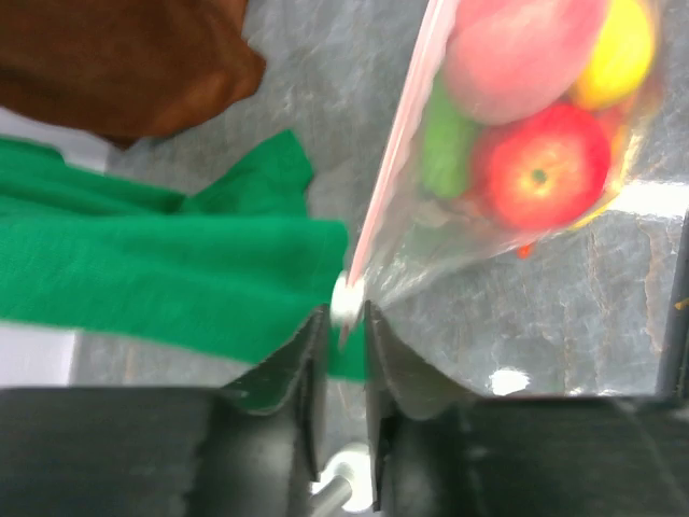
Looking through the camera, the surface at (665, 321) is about 34.0 centimetres away.
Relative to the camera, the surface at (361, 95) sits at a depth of 46.2 centimetres.
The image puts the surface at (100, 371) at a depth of 59.2 centimetres.
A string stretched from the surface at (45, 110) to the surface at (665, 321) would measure 64.4 centimetres.
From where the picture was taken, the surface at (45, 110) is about 46.2 centimetres away.
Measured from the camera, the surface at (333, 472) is 40.8 centimetres away.
